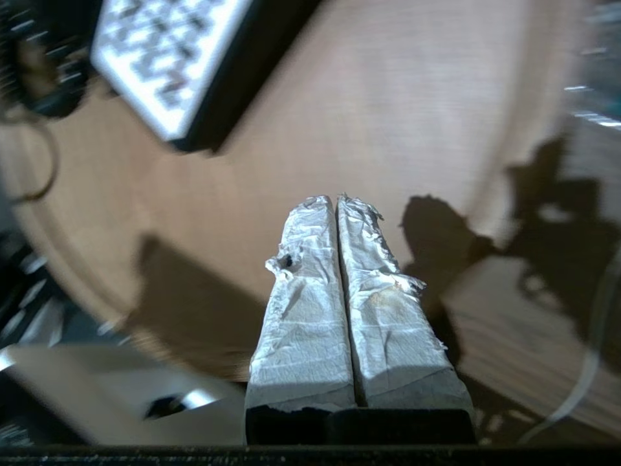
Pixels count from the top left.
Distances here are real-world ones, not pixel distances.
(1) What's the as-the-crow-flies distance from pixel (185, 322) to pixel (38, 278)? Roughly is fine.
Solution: approximately 0.40 m
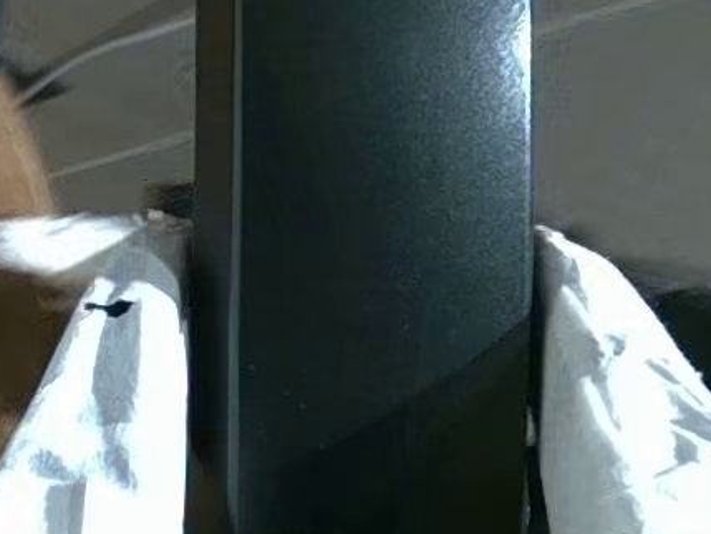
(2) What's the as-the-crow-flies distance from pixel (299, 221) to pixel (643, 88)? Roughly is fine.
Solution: approximately 0.99 m
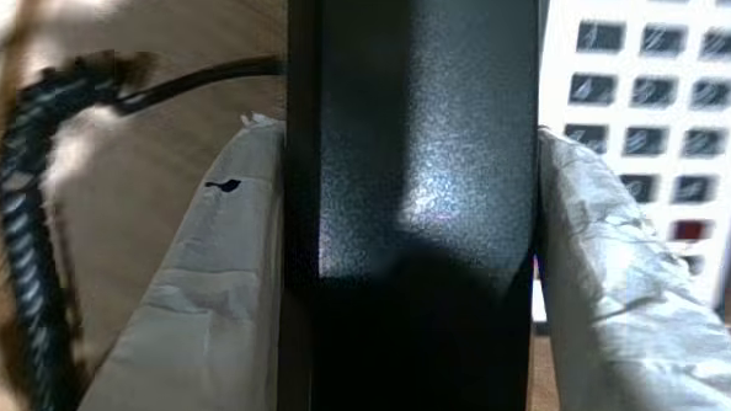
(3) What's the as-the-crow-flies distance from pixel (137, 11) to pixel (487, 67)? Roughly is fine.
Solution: approximately 0.18 m
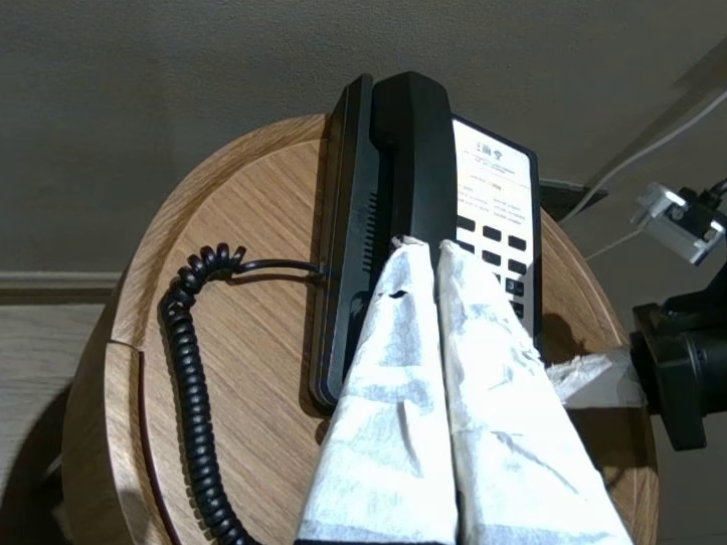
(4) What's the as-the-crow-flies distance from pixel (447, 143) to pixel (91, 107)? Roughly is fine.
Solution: approximately 0.31 m
